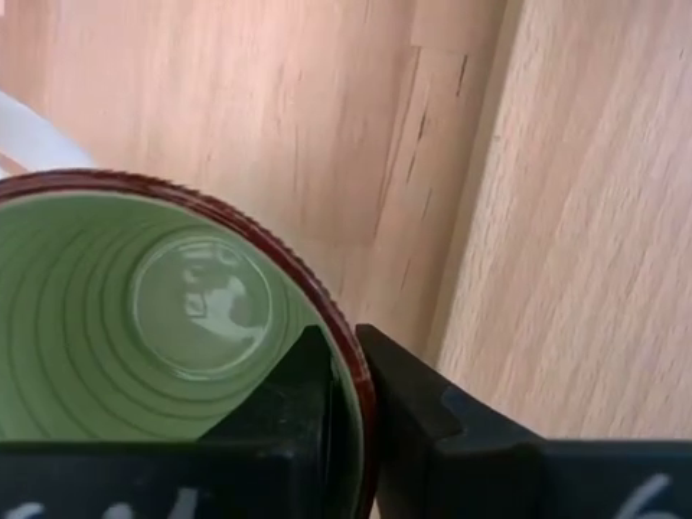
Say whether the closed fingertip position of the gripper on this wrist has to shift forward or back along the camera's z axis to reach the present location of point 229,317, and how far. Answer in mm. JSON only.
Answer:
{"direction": "forward", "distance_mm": 52}

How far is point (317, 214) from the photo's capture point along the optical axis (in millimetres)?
171

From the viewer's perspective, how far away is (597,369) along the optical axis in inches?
5.62

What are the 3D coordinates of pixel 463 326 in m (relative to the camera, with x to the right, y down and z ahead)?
(0.033, 0.019, 0.137)

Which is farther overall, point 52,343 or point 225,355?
point 225,355

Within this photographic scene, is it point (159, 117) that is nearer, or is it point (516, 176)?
point (516, 176)

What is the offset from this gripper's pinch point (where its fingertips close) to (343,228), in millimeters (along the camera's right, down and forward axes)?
(-1, -31, 64)

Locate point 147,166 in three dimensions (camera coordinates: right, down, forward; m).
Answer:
(-0.071, -0.033, 0.162)

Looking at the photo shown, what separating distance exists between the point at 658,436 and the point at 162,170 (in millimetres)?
182

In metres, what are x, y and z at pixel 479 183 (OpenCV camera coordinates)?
(0.036, -0.021, 0.132)

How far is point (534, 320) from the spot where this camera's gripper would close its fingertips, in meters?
0.060

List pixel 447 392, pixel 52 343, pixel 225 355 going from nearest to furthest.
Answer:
pixel 447 392, pixel 52 343, pixel 225 355

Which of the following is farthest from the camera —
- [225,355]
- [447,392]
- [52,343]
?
[225,355]

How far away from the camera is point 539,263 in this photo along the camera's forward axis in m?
0.135

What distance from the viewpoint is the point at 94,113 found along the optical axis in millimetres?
157

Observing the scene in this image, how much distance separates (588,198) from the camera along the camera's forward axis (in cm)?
13.3

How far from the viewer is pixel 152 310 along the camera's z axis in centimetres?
15.6

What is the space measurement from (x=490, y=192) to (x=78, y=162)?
0.366ft

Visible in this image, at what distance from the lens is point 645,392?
14.6 cm

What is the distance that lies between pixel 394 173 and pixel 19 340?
0.128 metres

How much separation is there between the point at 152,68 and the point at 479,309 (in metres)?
0.134

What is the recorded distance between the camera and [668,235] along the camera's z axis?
137 millimetres

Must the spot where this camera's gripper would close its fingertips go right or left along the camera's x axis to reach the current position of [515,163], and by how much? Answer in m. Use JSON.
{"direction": "right", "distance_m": 0.045}

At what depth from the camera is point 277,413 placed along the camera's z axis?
0.064 m

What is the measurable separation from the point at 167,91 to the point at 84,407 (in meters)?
0.107
